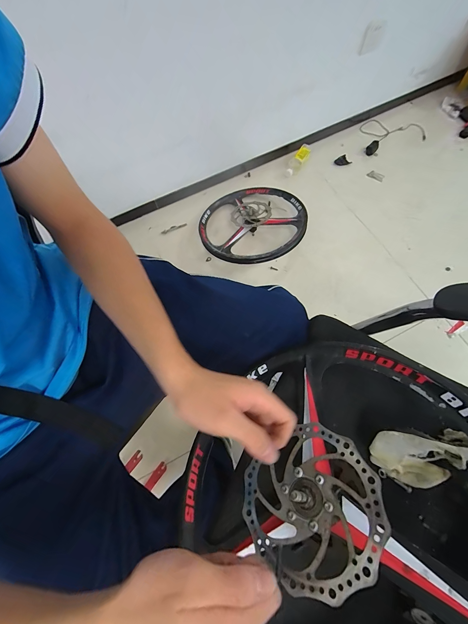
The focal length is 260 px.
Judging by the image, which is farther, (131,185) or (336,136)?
(336,136)

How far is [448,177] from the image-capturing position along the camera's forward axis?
1.138 meters

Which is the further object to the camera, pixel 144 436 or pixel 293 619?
pixel 144 436

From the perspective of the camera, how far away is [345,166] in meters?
1.189

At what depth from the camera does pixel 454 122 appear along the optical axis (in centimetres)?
124.7

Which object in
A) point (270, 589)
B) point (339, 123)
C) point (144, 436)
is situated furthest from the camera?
point (339, 123)

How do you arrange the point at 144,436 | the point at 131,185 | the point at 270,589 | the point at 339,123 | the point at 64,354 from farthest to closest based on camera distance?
the point at 339,123 > the point at 131,185 > the point at 144,436 > the point at 64,354 > the point at 270,589

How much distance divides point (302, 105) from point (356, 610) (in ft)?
5.258

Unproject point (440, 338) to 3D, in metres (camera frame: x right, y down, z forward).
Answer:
(0.730, 0.094, 0.916)

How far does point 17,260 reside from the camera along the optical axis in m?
0.269

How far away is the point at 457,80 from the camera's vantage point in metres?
1.365

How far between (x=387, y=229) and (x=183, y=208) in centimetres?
92.3

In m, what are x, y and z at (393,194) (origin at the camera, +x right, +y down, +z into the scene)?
(0.704, -0.518, 1.145)

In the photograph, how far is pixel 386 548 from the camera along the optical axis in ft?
0.868

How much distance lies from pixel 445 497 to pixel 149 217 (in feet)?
3.764

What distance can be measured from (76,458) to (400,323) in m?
0.517

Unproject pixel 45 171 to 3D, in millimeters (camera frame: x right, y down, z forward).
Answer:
(-193, -144, 267)

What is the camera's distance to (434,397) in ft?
1.031

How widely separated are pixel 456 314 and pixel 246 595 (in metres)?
0.327

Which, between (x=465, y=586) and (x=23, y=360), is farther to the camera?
(x=23, y=360)

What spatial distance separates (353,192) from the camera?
3.985 ft

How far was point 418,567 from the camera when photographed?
0.249 m

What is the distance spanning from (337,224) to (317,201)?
0.390ft
